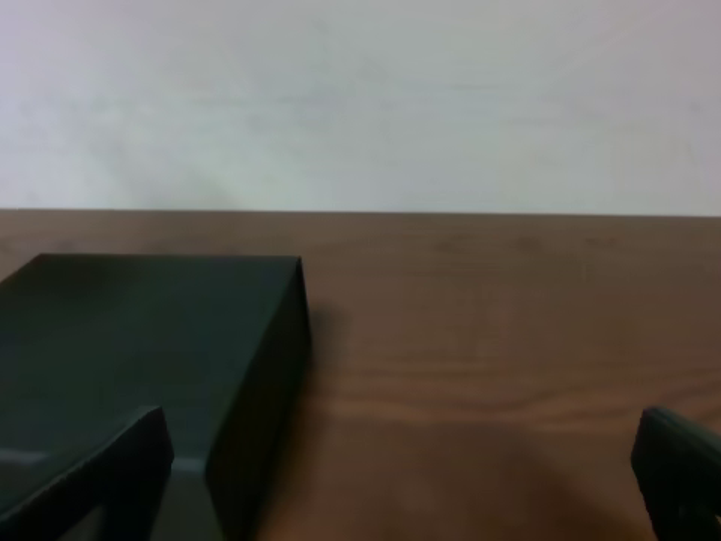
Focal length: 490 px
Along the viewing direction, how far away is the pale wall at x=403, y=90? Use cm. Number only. 54.8
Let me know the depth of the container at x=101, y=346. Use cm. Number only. 28.0
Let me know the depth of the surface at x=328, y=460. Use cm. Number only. 30.1
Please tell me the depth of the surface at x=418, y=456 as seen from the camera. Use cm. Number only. 29.8
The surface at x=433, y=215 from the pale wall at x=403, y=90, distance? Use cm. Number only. 15.4
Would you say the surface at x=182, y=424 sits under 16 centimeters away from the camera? nope
